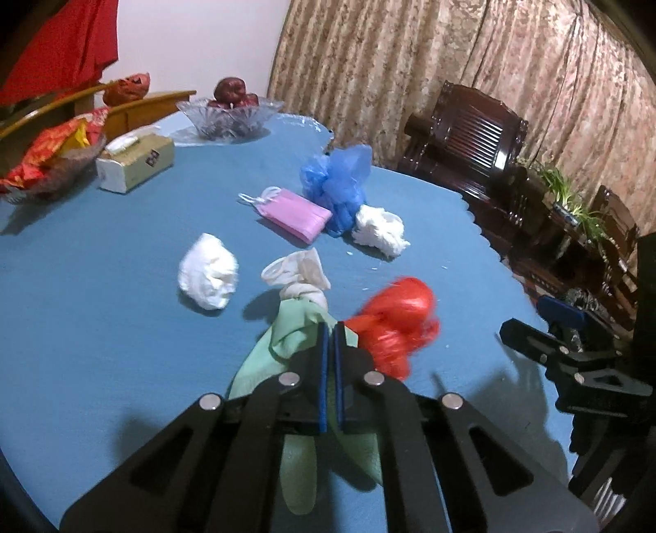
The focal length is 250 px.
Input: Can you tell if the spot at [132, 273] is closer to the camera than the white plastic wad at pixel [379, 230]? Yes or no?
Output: Yes.
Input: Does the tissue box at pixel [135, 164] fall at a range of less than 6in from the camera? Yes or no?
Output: No.
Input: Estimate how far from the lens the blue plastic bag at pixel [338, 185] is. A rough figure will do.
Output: 26cm.
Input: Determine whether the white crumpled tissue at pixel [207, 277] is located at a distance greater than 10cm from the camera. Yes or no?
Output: Yes.
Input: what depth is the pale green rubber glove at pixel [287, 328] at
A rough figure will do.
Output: 14cm.
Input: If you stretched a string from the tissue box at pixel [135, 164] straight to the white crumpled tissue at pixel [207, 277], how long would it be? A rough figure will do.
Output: 27cm.
